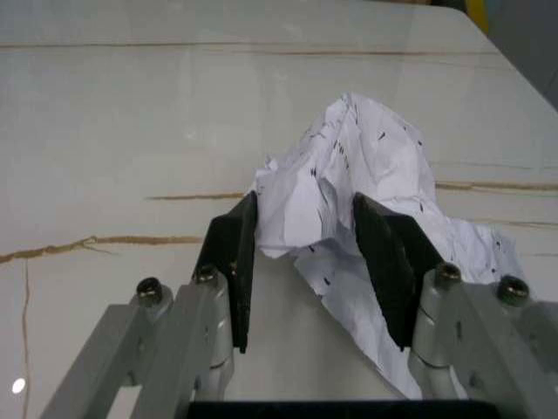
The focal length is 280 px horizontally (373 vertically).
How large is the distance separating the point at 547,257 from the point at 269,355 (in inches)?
6.40

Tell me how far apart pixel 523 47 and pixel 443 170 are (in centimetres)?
110.5

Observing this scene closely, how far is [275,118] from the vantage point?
0.794 feet

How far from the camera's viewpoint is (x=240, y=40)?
357 mm

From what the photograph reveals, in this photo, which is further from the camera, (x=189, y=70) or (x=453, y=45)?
(x=453, y=45)

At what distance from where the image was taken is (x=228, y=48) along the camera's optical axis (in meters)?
0.339

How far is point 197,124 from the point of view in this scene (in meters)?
0.234

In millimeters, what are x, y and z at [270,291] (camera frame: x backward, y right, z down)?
(-141, -3, 31)

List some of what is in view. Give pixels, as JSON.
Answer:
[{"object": "crumpled paper scrap", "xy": [366, 188]}]

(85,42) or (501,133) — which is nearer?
(501,133)

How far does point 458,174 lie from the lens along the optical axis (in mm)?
201

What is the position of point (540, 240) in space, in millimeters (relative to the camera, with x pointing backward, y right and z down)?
(-165, 156, 15)

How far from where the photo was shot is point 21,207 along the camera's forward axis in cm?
17.0

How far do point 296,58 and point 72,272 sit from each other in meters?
0.269

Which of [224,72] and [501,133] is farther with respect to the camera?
[224,72]

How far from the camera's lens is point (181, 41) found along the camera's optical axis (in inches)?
13.72

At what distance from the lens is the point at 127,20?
395 millimetres

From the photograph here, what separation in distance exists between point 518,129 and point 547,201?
78 mm
